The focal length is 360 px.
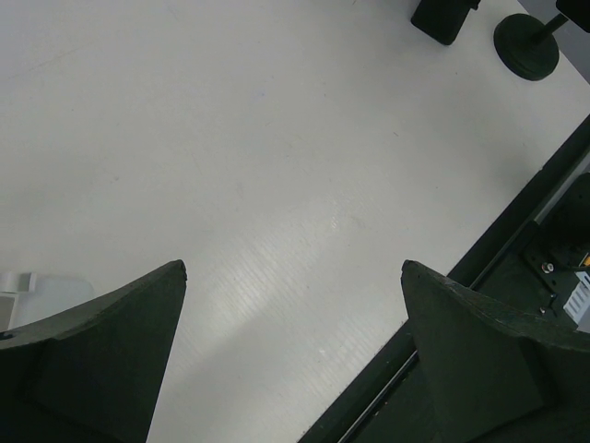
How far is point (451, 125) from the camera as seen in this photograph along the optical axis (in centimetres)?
48.5

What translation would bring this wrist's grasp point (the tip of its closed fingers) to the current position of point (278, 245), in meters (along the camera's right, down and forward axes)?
(-0.018, 0.002, 0.229)

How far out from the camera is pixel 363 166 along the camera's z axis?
431 millimetres

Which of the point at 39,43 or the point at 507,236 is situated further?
the point at 507,236

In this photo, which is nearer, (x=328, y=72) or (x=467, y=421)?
(x=467, y=421)

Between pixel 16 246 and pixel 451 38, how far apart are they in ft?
1.911

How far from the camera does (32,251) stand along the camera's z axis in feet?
1.033

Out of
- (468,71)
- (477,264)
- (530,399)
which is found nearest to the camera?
(530,399)

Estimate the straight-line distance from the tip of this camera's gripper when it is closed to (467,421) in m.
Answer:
0.080

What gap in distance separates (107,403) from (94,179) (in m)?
0.309

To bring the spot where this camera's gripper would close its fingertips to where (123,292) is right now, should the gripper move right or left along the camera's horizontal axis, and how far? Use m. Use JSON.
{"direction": "left", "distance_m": 0.050}

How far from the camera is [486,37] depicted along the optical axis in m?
0.548

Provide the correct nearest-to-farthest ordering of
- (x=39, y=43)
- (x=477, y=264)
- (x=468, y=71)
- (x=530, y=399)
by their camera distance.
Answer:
(x=530, y=399) < (x=39, y=43) < (x=477, y=264) < (x=468, y=71)

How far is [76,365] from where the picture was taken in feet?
0.249

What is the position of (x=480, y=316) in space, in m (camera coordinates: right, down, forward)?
(0.044, 0.021, 0.087)

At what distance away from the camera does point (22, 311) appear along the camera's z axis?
0.300 metres

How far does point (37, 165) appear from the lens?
333 mm

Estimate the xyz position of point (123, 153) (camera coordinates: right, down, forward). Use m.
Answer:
(-0.173, -0.073, 0.357)

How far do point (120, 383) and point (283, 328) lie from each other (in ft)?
0.895

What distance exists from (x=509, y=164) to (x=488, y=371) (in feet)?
1.638

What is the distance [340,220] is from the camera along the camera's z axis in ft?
1.330

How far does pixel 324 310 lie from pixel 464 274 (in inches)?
7.29

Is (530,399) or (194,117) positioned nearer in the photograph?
(530,399)

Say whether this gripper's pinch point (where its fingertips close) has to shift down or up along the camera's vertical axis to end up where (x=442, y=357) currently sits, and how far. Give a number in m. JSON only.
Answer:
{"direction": "down", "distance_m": 0.022}

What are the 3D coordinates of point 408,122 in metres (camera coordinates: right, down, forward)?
(0.144, -0.136, 0.466)

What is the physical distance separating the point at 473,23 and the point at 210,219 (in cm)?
50.3

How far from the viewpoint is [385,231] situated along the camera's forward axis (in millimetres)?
418
